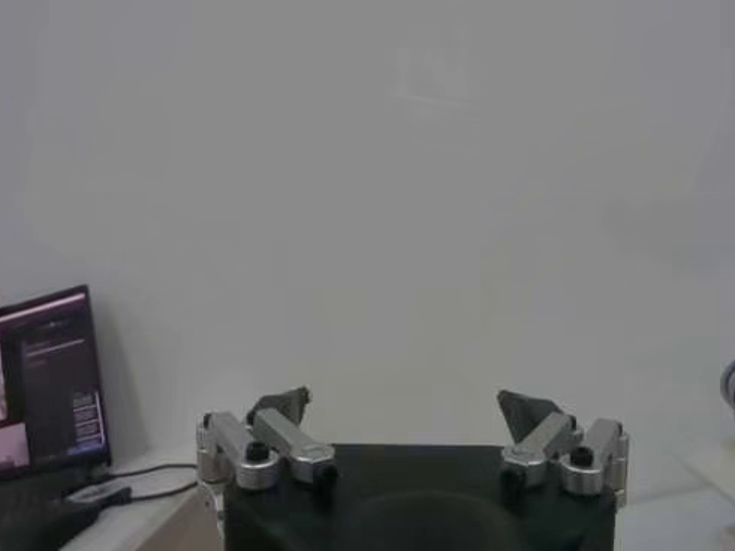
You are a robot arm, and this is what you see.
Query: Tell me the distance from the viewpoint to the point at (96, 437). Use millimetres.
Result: 656
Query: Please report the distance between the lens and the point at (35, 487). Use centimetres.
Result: 64.3
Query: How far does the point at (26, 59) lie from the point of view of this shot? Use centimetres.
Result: 71.1
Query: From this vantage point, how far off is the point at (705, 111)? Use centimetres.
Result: 58.2
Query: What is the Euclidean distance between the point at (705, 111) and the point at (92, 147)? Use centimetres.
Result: 80.8
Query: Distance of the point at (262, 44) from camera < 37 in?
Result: Yes.
